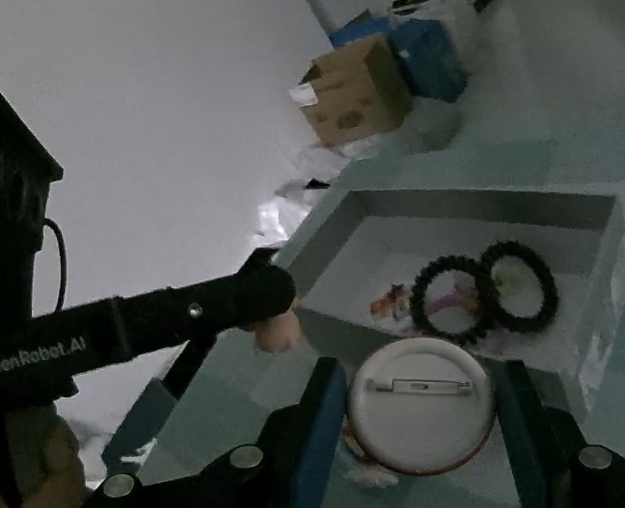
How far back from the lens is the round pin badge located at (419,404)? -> I'd say 4.5 inches.
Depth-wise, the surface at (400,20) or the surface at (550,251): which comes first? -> That's the surface at (550,251).
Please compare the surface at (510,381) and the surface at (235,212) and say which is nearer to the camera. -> The surface at (510,381) is closer to the camera.
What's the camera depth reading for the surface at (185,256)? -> Approximately 43.4 inches.
